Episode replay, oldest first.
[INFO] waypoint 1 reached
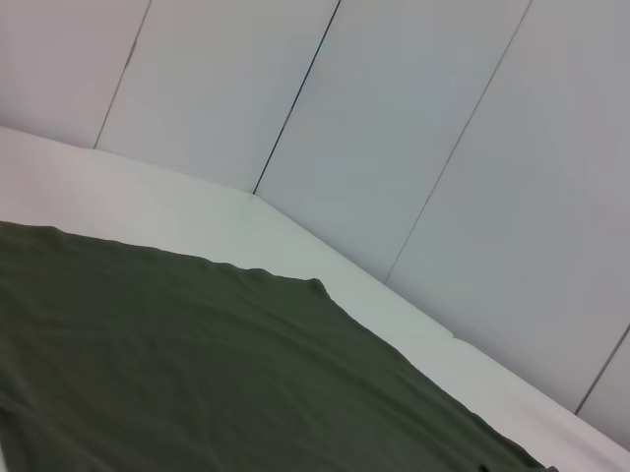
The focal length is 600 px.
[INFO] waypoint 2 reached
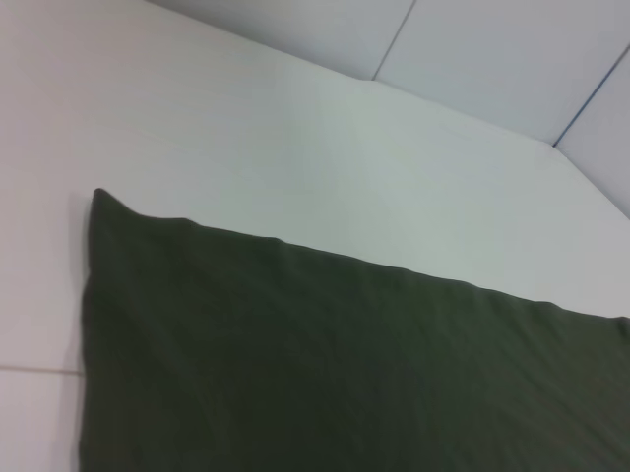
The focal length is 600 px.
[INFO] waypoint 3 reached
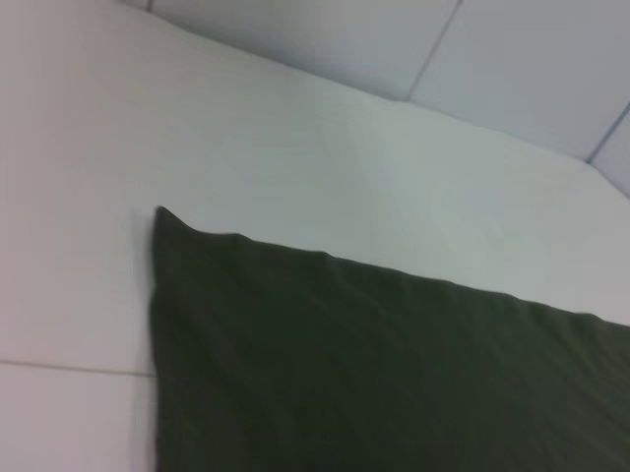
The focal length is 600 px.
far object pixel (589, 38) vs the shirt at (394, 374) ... pixel (589, 38)
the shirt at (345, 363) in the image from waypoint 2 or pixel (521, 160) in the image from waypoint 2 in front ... the shirt at (345, 363) in the image from waypoint 2
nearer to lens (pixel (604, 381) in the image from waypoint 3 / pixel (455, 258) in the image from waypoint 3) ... pixel (604, 381) in the image from waypoint 3
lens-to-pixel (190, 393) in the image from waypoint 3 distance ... 11.8 inches
